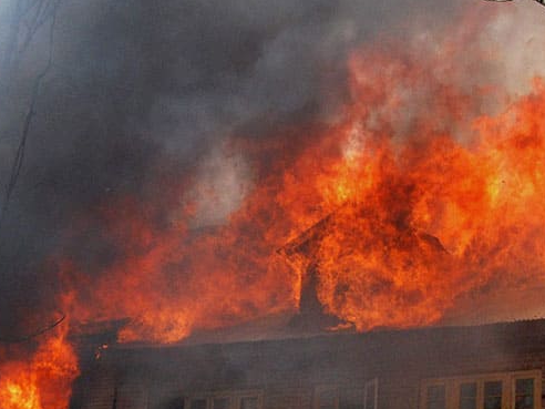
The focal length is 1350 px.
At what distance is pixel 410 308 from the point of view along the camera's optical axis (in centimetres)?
1971

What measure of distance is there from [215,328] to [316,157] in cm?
307

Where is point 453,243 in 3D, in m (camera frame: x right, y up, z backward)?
(2.70, -0.58, -20.18)

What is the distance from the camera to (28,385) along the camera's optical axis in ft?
69.3

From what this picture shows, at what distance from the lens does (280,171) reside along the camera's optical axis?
69.3ft

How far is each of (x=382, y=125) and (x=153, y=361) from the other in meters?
5.10

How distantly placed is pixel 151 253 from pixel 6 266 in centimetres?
228

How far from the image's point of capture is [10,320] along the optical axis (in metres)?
20.9

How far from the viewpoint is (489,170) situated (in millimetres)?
20311

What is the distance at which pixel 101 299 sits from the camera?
21.1m

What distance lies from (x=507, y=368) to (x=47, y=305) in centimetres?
719

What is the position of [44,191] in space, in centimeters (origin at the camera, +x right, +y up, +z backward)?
(-343, 20, -2020)

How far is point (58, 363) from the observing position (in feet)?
69.7

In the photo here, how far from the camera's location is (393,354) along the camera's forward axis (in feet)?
64.0

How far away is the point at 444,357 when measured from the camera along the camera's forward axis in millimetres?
19137

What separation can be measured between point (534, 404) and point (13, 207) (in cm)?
805

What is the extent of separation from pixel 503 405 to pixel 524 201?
3271mm

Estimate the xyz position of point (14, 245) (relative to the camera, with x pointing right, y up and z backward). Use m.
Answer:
(-3.91, -0.62, -20.36)
